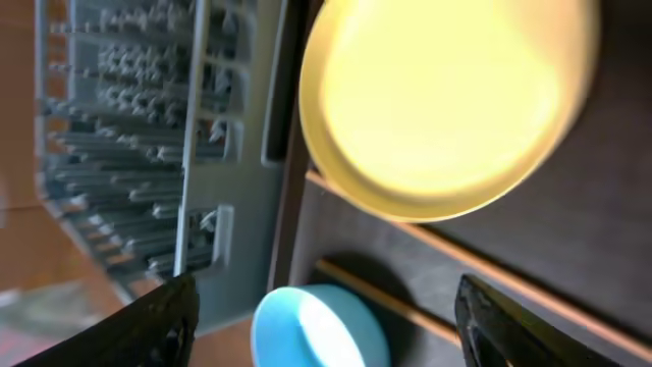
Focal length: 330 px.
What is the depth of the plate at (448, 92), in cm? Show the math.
Physical size ≈ 18.3 cm
Edge pixels: (300, 111), (579, 111)
Size in the image = 579 - 300 = 279 px
Depth = focal length · physical size / size in the image = 330 · 18.3 / 279 = 21.6 cm
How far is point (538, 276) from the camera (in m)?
0.187
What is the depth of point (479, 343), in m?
0.081
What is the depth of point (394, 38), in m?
0.235
